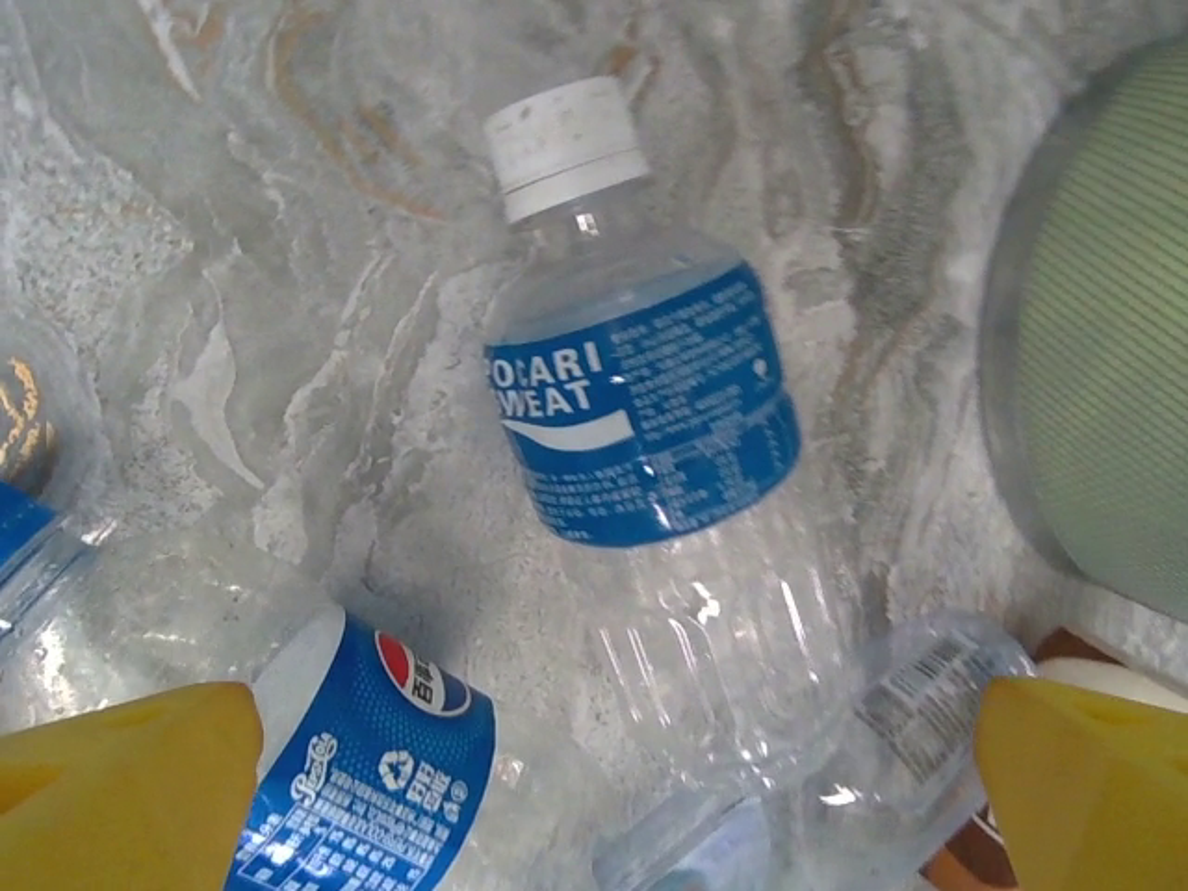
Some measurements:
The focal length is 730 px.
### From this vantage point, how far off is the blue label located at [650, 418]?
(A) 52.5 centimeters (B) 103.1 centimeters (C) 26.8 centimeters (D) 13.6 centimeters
D

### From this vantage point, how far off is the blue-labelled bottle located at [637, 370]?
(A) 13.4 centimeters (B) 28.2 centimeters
A

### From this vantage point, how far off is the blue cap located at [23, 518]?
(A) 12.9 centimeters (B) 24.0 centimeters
A

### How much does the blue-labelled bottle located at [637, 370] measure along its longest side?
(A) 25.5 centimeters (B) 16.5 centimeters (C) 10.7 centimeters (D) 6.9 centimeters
B

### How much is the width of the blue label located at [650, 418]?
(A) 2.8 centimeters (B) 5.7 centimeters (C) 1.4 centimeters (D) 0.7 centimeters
B

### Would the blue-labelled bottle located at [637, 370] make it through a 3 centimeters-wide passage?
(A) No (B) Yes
A

